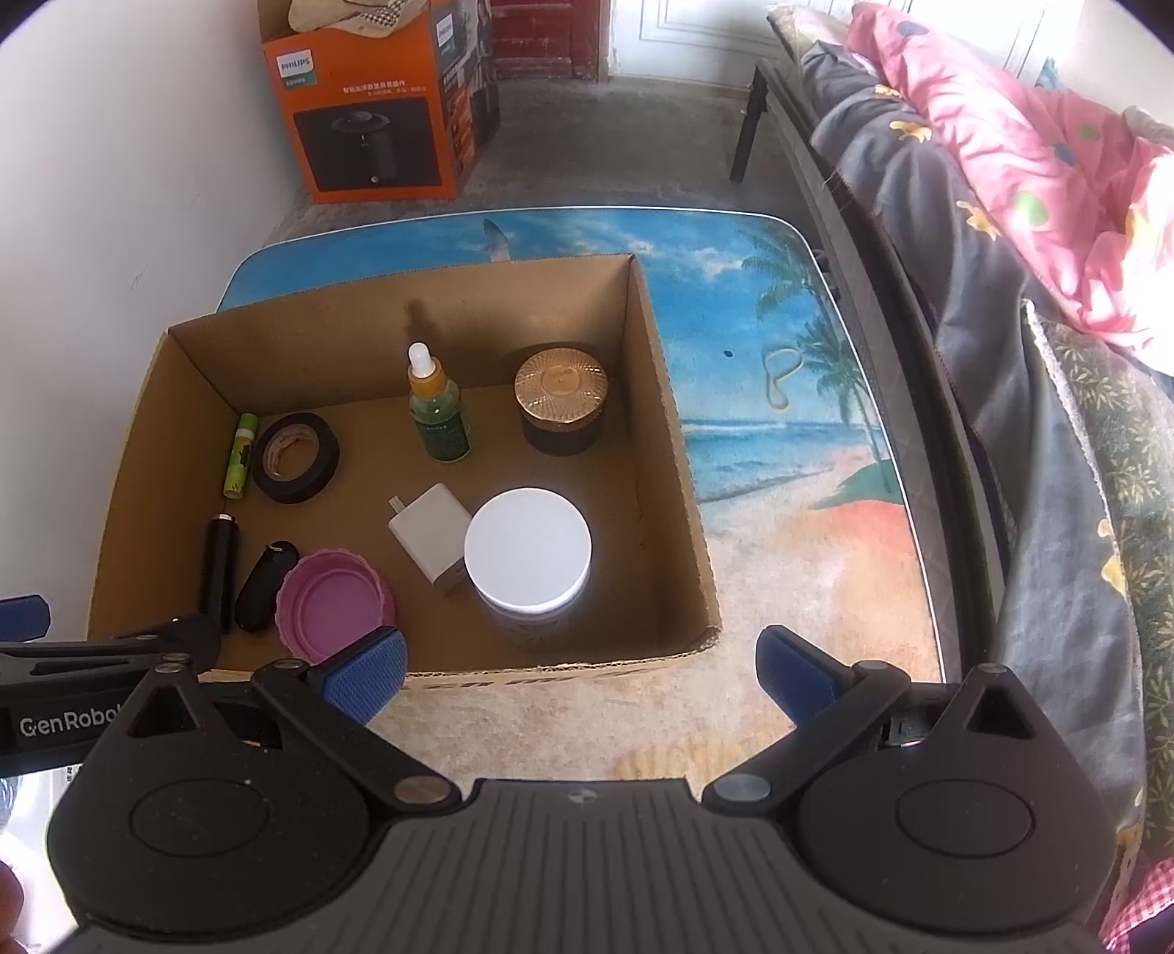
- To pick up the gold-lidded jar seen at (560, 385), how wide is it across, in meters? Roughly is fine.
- Around 0.05 meters, I'd say.
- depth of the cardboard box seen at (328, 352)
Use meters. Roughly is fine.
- I'd say 0.32 meters.
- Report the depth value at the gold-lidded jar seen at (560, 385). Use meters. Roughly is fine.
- Somewhere near 0.32 meters.
